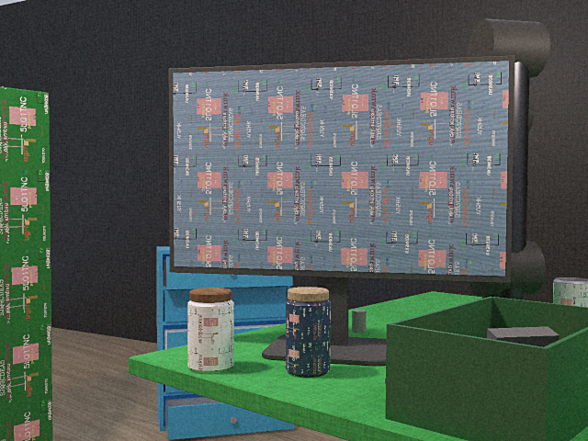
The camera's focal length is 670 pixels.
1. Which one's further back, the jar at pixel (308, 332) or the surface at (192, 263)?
the surface at (192, 263)
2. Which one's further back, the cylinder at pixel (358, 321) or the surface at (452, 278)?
the cylinder at pixel (358, 321)
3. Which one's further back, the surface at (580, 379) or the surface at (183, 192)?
the surface at (183, 192)
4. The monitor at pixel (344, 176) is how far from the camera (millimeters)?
1179 millimetres
